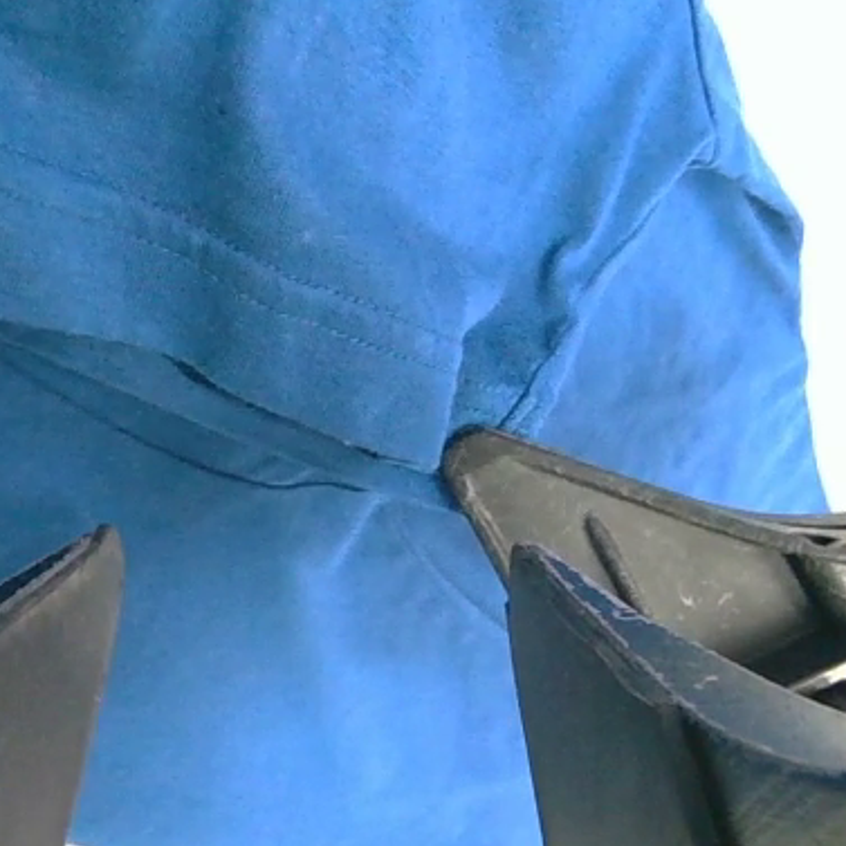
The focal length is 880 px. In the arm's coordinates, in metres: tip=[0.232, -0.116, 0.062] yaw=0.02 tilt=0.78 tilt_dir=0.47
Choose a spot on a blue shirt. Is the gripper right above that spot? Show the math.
Blue shirt: pixel (194, 133)
Where the gripper would land: (171, 447)
Offset right in the picture ≈ 0.006 m
Offset up in the picture ≈ 0.062 m
Picture right, in the arm's axes = (cos(yaw), sin(yaw)) = (cos(0.02), sin(0.02)) = (1.000, 0.020)
Picture up, in the arm's axes = (-sin(yaw), cos(yaw)) = (-0.020, 1.000)
Move = offset right × picture right + offset up × picture up = 0.006 × (1.000, 0.020) + 0.062 × (-0.020, 1.000) = (0.005, 0.062) m
New position = tip + move = (0.232, -0.116) + (0.005, 0.062) = (0.237, -0.054) m
Length of the move = √(0.005² + 0.062²) = 0.062 m
Lined up (within 0.02 m)? 0.062 ≥ 0.02, so no
